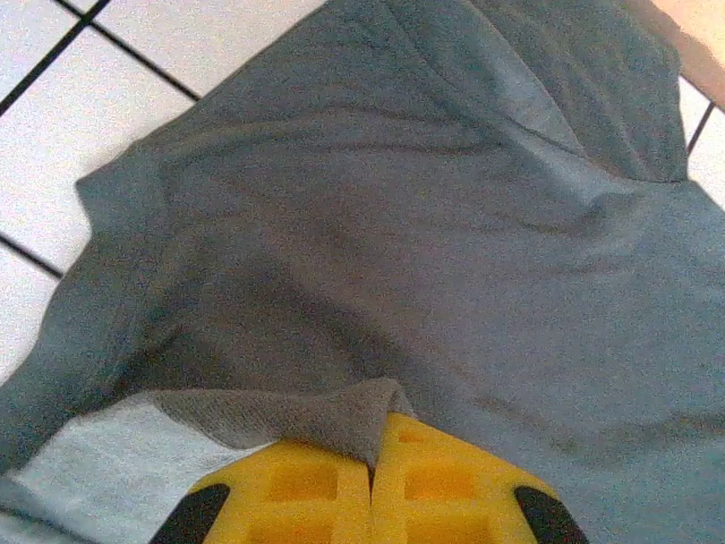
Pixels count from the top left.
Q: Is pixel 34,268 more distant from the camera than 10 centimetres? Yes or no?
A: Yes
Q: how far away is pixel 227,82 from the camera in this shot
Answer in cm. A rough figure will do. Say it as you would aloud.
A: Twenty-one centimetres
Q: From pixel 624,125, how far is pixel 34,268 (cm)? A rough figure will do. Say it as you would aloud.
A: Thirty-two centimetres
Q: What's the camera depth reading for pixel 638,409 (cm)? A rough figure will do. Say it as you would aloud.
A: Twenty-five centimetres
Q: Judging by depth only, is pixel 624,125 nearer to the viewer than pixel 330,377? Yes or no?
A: No
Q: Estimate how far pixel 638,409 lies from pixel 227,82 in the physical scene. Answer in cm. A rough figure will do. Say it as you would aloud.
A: Twenty-eight centimetres
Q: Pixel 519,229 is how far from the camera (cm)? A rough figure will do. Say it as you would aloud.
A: Twenty-four centimetres
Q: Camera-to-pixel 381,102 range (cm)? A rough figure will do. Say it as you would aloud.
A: Twenty-three centimetres
